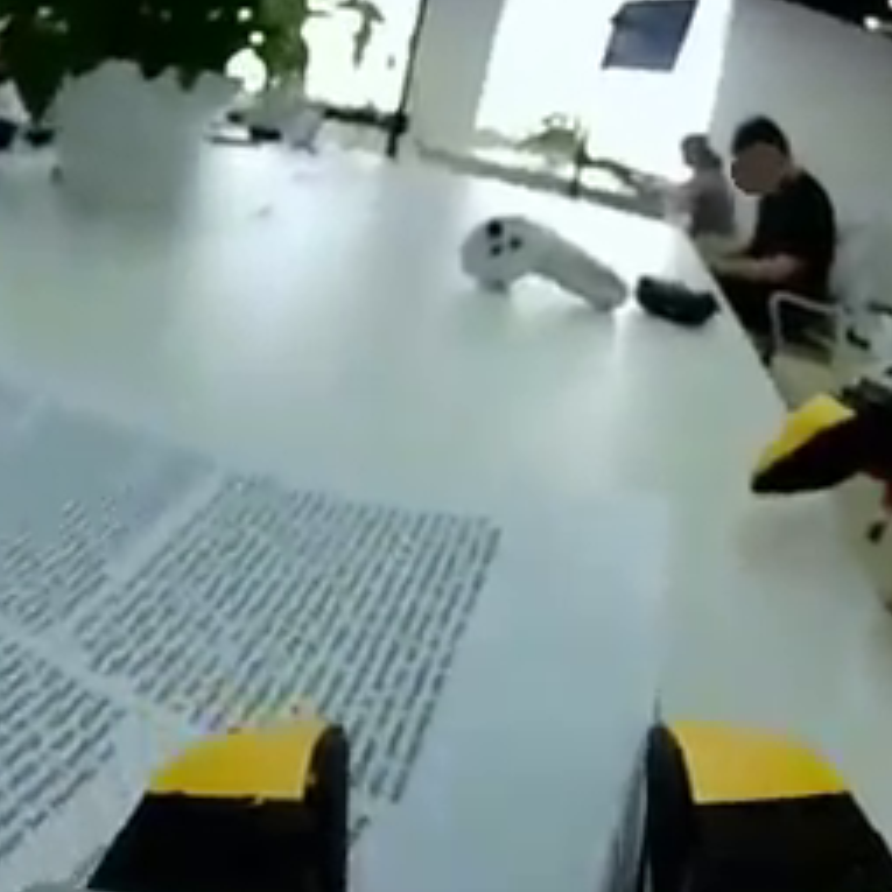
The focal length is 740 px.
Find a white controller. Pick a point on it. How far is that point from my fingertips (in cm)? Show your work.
Where the fingertips would meet: at (469, 708), depth ≈ 12.4 cm
White controller: at (501, 250), depth ≈ 55.4 cm
Ahead = object depth - fingertip depth = 55.4 - 12.4 = 43.0 cm
Right of the fingertips ≈ 1.6 cm
Down from the fingertips ≈ -18.2 cm
Distance = √(ahead² + right² + down²) = √(43.0² + 1.6² + (-18.2)²) = 46.7 cm
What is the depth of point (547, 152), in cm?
406.5
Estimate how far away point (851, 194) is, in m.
4.832
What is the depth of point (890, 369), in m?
0.266
